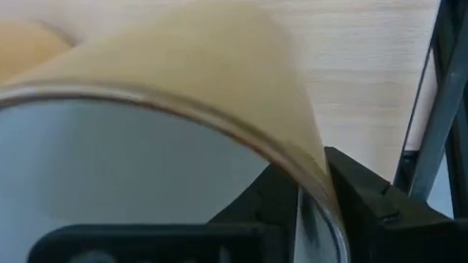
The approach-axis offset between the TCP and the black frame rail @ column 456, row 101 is 4.0 cm.
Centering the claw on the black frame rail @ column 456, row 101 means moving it 7.3 cm right and 0.6 cm up.
